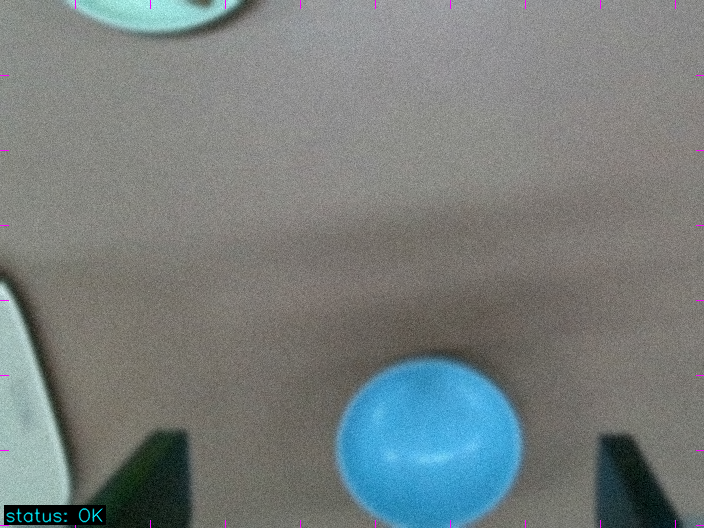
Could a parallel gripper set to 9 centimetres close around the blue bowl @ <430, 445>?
Nope.
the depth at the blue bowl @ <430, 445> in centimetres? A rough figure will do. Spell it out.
Fifty-four centimetres.
